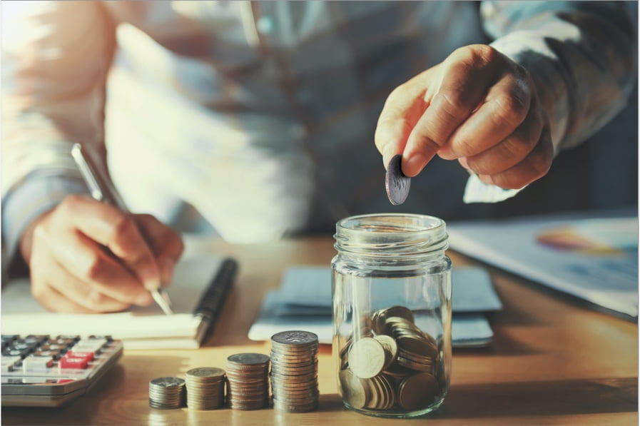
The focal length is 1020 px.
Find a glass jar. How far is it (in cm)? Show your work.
Position in the image: (392, 313)
Endpoints: (390, 213), (394, 416)
Apparent size = sqrt((394 - 390)^2 + (416 - 213)^2) = 203 px
Actual size ≈ 11.6 cm
Depth = focal length * actual size / apparent size = 1020 * 11.6 / 203 = 58.3 cm
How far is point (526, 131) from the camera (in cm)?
61.0
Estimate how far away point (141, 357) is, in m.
0.662
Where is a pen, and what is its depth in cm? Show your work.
Position in the image: (114, 199)
Endpoints: (74, 143), (171, 313)
Apparent size = sqrt((171 - 74)^2 + (313 - 143)^2) = 196 px
Actual size ≈ 14.1 cm
Depth = focal length * actual size / apparent size = 1020 * 14.1 / 196 = 73.4 cm
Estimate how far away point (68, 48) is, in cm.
89.1
